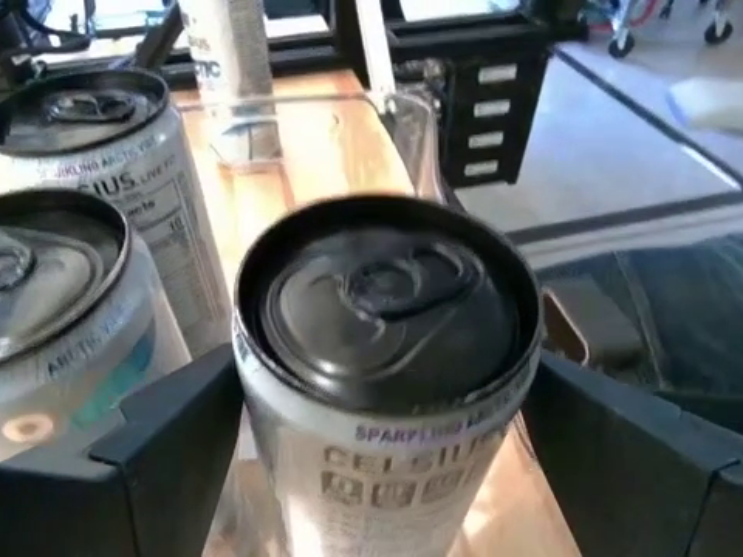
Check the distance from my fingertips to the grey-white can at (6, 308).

approx. 7.3 cm

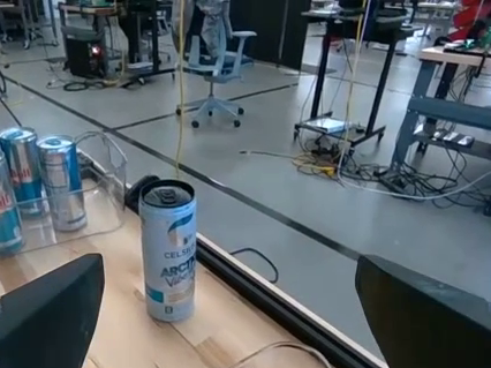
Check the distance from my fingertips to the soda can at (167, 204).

approx. 25.2 cm

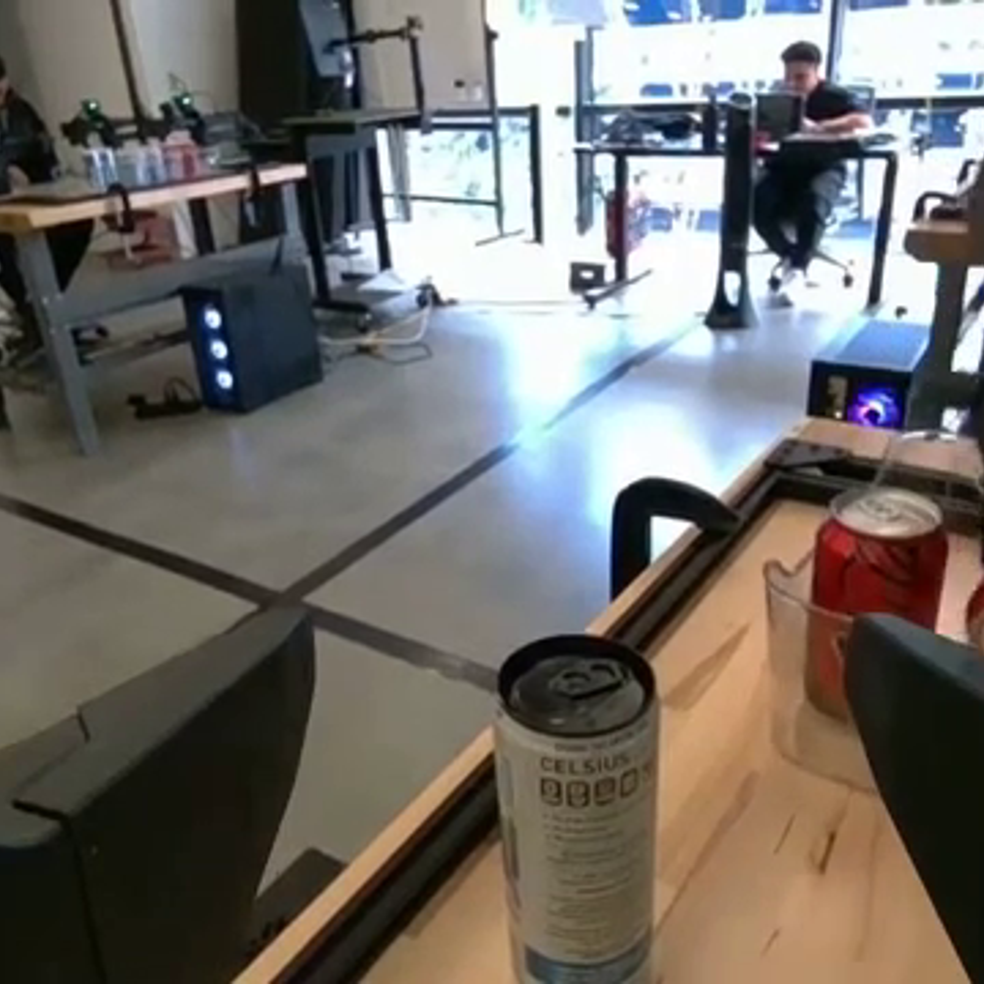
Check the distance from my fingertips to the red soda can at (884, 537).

approx. 37.7 cm

